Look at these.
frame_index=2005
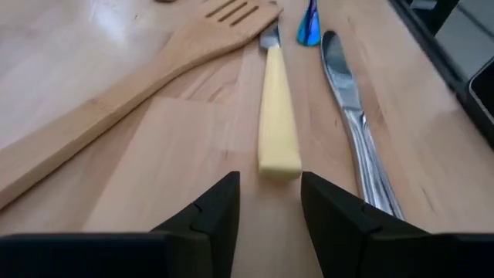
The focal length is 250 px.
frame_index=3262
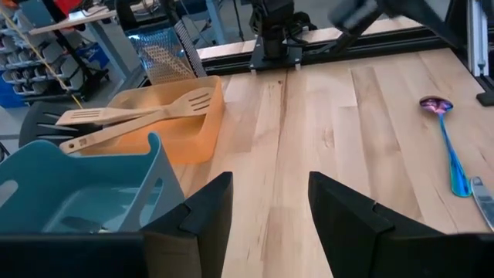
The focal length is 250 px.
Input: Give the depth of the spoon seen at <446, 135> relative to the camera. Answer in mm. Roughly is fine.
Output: 360 millimetres
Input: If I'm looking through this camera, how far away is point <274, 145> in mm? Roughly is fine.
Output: 435 millimetres
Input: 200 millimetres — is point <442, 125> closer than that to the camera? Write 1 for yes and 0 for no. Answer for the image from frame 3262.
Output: 0
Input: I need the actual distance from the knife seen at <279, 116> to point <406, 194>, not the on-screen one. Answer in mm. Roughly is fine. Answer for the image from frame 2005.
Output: 70 millimetres
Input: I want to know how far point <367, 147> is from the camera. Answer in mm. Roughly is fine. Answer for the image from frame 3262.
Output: 386 millimetres
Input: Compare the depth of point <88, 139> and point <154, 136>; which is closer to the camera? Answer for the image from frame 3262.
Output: point <154, 136>
